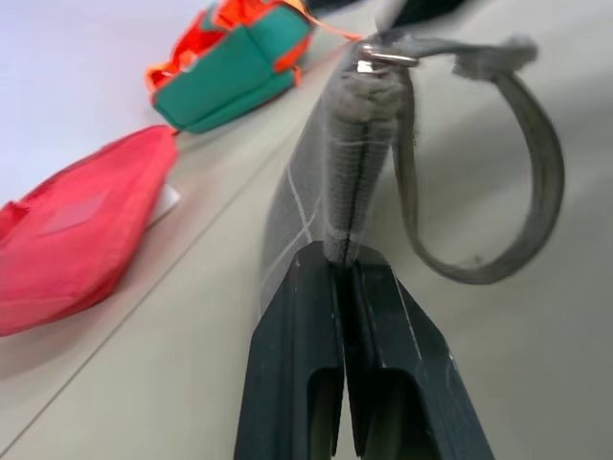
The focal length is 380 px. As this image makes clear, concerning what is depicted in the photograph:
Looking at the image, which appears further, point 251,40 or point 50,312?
point 251,40

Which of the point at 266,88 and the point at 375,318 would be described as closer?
the point at 375,318

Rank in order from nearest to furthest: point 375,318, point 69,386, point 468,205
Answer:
point 375,318 → point 468,205 → point 69,386

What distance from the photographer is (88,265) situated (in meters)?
0.285

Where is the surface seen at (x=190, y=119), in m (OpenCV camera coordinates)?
(-0.164, -0.161, 0.542)

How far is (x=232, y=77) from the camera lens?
0.476 meters

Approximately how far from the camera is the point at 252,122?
0.476 meters

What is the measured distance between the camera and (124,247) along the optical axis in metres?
0.311

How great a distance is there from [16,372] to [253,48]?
15.70 inches

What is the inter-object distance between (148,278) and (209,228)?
0.200 feet

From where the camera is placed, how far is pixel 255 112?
0.503 metres

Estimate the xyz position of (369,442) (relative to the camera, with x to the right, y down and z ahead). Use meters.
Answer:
(0.011, 0.037, 0.065)

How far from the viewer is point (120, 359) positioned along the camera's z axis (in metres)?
0.229

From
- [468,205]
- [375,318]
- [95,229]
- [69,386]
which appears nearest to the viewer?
[375,318]

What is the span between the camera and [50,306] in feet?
0.882

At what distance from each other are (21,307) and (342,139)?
1.004 ft

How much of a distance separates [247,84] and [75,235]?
276 millimetres

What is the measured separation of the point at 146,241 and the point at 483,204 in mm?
304

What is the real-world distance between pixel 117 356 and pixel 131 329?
0.068 ft

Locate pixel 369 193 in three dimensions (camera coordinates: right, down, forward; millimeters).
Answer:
(12, -7, 68)

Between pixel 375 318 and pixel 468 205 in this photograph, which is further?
pixel 468 205

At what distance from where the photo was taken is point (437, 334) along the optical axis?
0.207 ft

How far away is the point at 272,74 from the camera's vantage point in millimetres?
467
